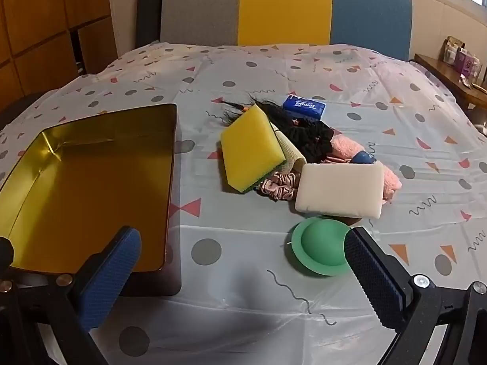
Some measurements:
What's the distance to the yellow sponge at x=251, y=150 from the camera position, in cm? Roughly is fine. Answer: 28 cm, roughly.
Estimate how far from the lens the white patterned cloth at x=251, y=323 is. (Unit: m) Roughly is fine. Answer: I'd say 0.17 m.
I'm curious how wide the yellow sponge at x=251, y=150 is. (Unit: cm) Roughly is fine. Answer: About 7 cm.
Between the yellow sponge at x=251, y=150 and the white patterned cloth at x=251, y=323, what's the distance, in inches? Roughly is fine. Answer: ~7 in
